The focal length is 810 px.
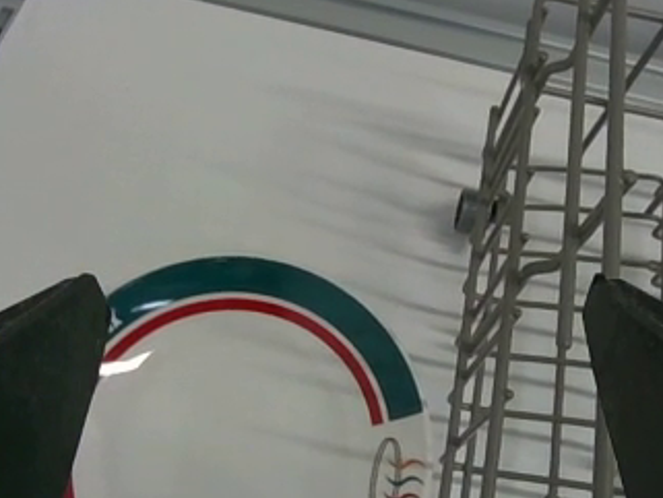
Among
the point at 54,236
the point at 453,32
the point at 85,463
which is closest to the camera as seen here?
the point at 85,463

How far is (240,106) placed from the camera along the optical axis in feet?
1.673

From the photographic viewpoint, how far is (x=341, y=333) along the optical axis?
44.0cm

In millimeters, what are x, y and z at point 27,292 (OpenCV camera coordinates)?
(-163, 23, 448)

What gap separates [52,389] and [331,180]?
0.369 metres

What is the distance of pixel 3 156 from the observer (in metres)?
0.483

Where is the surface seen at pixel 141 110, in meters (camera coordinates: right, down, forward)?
(-0.117, -0.086, 0.504)

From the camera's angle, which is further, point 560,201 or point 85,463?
point 560,201

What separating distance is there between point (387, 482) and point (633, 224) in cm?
21.3

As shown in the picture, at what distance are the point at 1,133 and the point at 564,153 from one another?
1.139 feet

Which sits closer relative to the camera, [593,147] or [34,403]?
[34,403]

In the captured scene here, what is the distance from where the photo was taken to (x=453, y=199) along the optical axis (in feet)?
1.600

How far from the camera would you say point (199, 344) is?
43.6cm

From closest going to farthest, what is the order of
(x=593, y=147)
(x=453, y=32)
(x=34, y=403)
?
(x=34, y=403) → (x=593, y=147) → (x=453, y=32)

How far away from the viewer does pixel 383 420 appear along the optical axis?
0.426 metres

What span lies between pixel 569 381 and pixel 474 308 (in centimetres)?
6.4

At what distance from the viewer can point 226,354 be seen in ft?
1.429

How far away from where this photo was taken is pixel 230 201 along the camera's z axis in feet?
1.572

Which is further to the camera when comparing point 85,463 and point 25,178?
point 25,178

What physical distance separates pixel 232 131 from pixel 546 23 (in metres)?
0.234

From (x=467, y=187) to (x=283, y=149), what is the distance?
0.378ft

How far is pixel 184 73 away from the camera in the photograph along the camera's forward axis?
1.703ft

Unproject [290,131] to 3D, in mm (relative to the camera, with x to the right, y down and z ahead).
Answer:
(-25, -74, 504)
